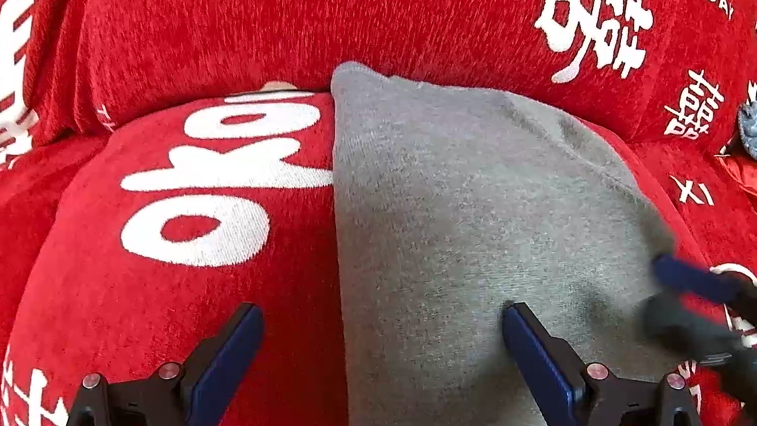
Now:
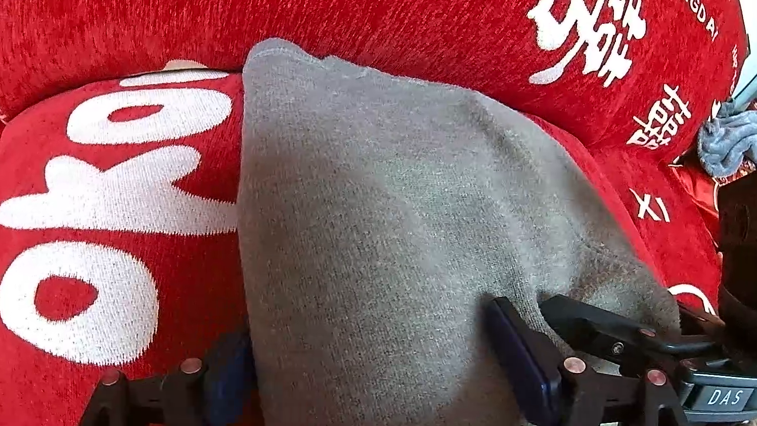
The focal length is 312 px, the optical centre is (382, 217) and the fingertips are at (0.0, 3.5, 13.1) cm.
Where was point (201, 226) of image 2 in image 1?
[304, 182]
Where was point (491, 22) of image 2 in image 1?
[507, 35]
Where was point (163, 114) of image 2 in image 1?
[266, 119]
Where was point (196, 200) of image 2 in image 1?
[299, 168]
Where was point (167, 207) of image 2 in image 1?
[277, 173]
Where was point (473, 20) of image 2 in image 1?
[492, 36]
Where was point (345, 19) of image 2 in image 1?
[397, 46]
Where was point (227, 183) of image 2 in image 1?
[323, 159]
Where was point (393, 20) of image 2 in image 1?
[432, 44]
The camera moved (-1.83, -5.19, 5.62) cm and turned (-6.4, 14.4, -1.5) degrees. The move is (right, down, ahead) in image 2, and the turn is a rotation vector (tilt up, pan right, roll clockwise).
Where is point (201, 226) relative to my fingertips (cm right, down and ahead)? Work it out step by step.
In image 1: (304, 182)
Lens distortion: large, but it has little effect on this depth
Corrected for the turn = (304, 182) rotated by (6.4, -14.4, 1.5) degrees = (212, 137)
Disparity in y = 137 - 226 = -89 px
Pixels from centre = 137 - 217 = -80 px
Depth = (focal length * move down - pixels from centre * move ahead) / disparity = (312 * (-5.19) - (-80) * 5.62) / (-89) = (-1619.28 - (-449.6)) / (-89) = -1169.68 / (-89) = 13.1 cm
Right of the camera: about -8.6 cm
Down from the camera: about 0.4 cm
Offset = (right, down, depth) - fingertips = (-8.6, 0.4, 13.1) - (0.0, 3.5, 13.1) = (-8.6, -3.1, 0.0) cm
Between the fingers? no
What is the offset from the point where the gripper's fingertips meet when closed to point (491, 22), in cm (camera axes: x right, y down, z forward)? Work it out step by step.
In image 1: (507, 35)
Lens distortion: too large to triangulate
Estimated depth: about 18.5 cm
Right of the camera: about 8.0 cm
Down from the camera: about -14.3 cm
Offset = (right, down, depth) - fingertips = (8.0, -14.3, 18.5) - (0.0, 3.5, 13.1) = (8.0, -17.8, 5.4) cm
Between the fingers? no
